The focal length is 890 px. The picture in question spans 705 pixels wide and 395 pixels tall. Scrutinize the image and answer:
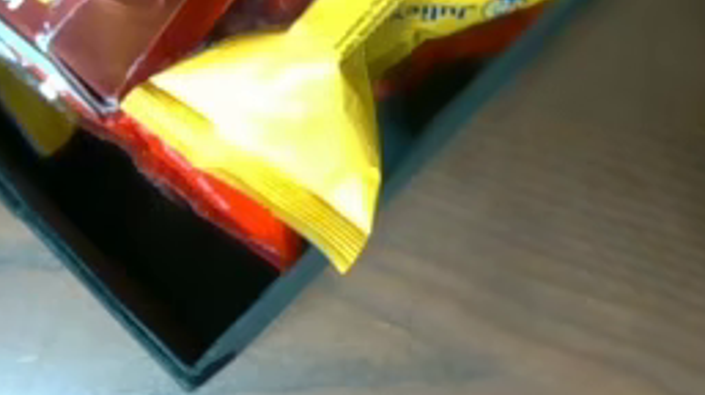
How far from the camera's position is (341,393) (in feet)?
0.986

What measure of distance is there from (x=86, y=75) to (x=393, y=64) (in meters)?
0.077

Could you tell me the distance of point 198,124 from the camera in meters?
0.209

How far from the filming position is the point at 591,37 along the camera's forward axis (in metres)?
0.314

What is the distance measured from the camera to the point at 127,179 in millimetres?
296

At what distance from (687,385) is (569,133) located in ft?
0.307

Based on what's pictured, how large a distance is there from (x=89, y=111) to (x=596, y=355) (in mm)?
184

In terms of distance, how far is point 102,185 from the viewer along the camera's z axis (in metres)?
0.296

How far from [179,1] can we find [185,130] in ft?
0.109

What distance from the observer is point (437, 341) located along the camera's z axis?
30.3 cm

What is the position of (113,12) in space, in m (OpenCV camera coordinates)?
(-0.056, -0.044, 0.210)

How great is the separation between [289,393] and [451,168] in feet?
0.299

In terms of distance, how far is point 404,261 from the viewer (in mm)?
305

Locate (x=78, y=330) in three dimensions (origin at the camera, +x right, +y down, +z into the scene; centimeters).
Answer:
(-8.8, 4.2, 30.0)

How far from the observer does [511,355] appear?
30.3 centimetres

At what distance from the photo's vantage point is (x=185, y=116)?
0.209 metres

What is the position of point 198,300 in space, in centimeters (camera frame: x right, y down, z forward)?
(-4.9, 3.2, 29.7)

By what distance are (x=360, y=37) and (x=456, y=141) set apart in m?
0.107
